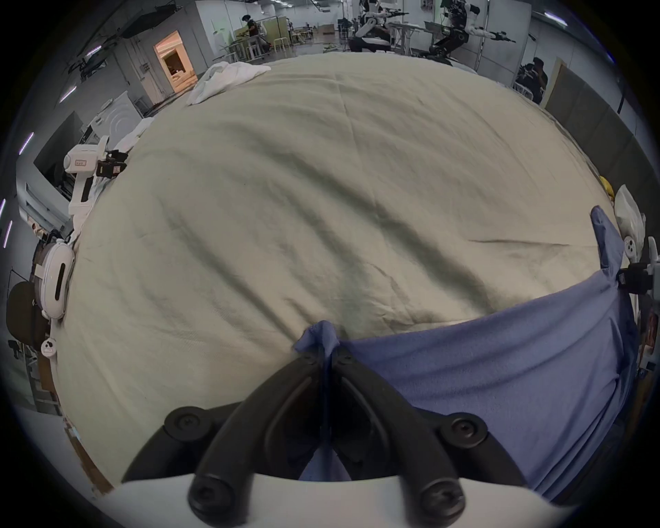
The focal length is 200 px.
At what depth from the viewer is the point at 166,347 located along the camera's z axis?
0.440ft
